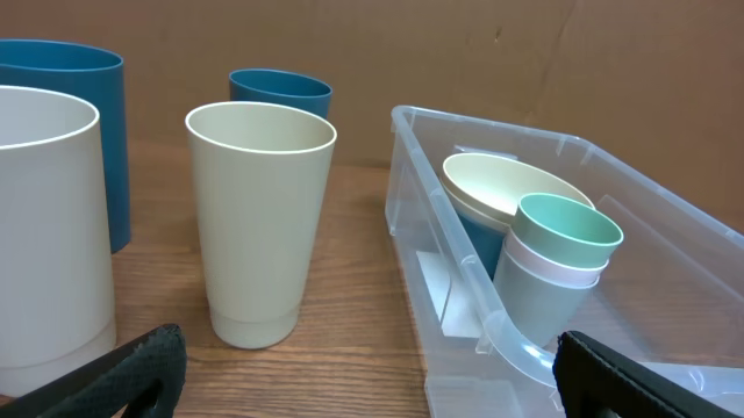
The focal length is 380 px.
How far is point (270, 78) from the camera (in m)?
0.349
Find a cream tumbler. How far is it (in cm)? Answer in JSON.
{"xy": [249, 152], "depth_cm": 19.5}
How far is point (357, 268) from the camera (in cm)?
39.4
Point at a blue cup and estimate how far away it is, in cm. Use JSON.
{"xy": [306, 87], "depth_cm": 35.2}
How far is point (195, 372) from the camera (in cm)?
26.1
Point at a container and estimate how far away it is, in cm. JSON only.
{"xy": [663, 308], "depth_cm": 36.0}
